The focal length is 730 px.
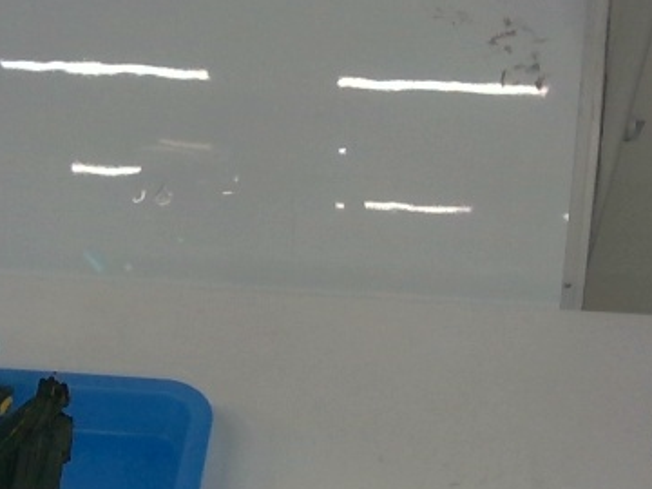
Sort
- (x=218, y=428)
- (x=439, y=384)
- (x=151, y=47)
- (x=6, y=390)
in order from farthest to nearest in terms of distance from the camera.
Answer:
1. (x=151, y=47)
2. (x=439, y=384)
3. (x=218, y=428)
4. (x=6, y=390)

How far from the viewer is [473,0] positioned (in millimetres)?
619

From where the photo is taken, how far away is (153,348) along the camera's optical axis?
533mm

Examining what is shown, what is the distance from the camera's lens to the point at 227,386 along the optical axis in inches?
19.71

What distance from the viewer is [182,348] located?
0.54 metres

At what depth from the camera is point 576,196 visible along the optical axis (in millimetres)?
638

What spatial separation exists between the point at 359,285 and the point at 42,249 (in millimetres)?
280

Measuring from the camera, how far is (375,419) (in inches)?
19.11

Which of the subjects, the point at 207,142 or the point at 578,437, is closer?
the point at 578,437

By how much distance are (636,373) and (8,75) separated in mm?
560

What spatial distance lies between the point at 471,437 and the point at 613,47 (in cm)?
35.3

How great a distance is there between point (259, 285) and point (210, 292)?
0.154 ft

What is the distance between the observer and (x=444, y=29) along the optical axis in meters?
0.62

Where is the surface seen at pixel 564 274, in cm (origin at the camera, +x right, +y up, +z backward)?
(20.8, -2.7, -64.3)

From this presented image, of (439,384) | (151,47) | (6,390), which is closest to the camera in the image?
(6,390)

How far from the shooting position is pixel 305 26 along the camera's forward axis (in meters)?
0.61

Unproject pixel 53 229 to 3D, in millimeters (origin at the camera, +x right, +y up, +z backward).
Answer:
(-239, 13, -625)

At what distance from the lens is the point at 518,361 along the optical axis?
1.814 ft

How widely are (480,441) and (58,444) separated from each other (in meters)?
0.42

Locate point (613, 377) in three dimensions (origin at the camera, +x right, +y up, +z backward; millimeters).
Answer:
(213, -100, -545)

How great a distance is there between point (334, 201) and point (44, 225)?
0.833 ft

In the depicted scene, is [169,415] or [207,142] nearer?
[169,415]

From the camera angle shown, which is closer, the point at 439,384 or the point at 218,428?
the point at 218,428
